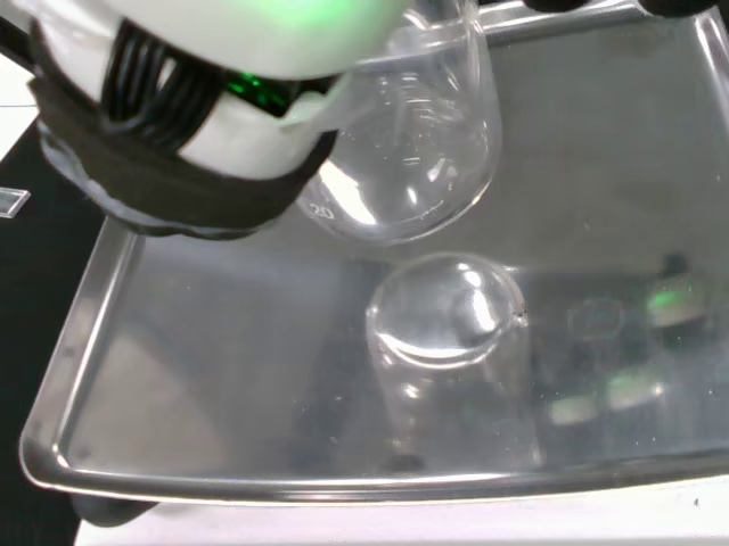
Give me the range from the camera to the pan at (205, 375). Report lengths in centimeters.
19
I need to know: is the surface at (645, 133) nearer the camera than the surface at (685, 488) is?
Nope.
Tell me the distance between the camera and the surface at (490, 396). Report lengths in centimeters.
16
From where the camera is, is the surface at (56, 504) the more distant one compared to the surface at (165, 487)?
Yep.
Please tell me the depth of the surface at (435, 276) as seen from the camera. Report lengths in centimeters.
19
